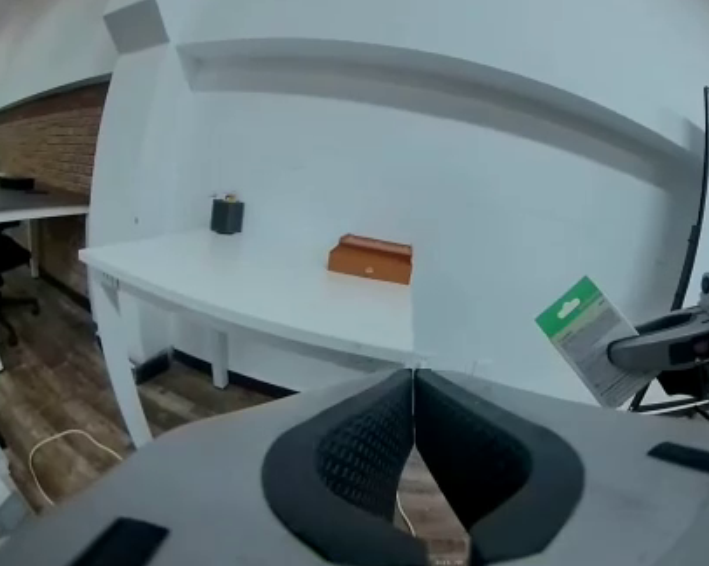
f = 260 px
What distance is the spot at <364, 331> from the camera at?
20.3 inches
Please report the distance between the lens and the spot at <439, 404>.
3.6 inches
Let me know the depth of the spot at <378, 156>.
38.1 inches
